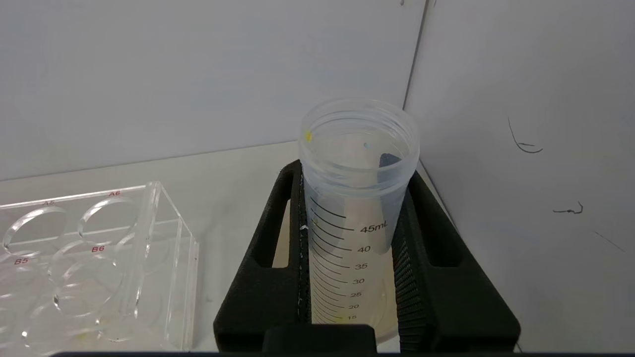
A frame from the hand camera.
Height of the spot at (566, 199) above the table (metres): 0.100
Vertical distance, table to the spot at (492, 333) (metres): 0.147
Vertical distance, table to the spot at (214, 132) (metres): 0.024
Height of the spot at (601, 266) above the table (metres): 0.092
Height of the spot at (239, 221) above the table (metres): 0.000
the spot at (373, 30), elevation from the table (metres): 0.104
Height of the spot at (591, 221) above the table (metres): 0.102
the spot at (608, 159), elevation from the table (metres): 0.127
